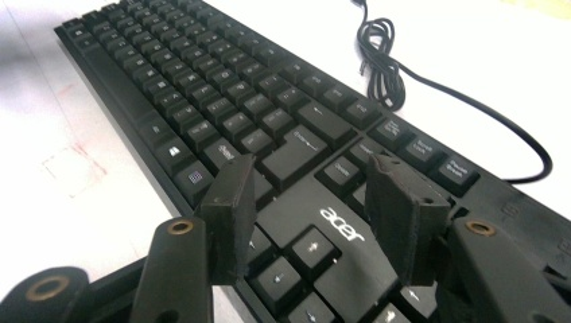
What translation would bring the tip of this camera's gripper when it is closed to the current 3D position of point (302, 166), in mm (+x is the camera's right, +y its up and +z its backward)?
(0, 4, -38)

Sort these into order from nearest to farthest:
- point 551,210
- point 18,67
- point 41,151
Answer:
point 551,210, point 41,151, point 18,67

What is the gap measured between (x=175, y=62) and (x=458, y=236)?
21.4 cm

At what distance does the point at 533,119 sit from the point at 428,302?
0.531 ft

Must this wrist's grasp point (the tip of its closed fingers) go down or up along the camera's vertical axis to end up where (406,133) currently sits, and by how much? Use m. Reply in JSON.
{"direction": "up", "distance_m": 0.021}

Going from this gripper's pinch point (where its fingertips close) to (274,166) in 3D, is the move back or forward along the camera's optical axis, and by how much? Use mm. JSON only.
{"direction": "forward", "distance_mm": 39}

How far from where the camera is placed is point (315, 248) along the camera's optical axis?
0.12m

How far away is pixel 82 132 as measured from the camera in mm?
205

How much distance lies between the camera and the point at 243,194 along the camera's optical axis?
3.17 inches

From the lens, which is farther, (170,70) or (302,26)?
(302,26)

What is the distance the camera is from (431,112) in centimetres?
20.0

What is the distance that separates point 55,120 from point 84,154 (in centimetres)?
5.0

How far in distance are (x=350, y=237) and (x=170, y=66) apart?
0.576 ft

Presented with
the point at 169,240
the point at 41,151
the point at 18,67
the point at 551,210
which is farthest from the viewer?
the point at 18,67

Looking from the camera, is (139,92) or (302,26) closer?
(139,92)

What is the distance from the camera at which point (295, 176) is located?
150mm

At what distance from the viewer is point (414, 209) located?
0.232ft

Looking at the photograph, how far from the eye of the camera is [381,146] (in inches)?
6.27

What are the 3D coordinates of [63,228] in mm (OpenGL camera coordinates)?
(-121, -37, -159)

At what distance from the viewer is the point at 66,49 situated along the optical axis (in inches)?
9.96

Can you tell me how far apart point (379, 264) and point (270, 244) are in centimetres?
4.7

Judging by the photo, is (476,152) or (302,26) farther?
(302,26)

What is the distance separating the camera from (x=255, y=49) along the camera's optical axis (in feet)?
0.72

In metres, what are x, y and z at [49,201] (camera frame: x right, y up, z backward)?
(-0.138, -0.024, -0.170)

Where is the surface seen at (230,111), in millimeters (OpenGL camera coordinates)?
(-33, 31, -180)

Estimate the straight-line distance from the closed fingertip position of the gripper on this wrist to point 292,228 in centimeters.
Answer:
3.3

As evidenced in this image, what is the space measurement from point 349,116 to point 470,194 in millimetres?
74
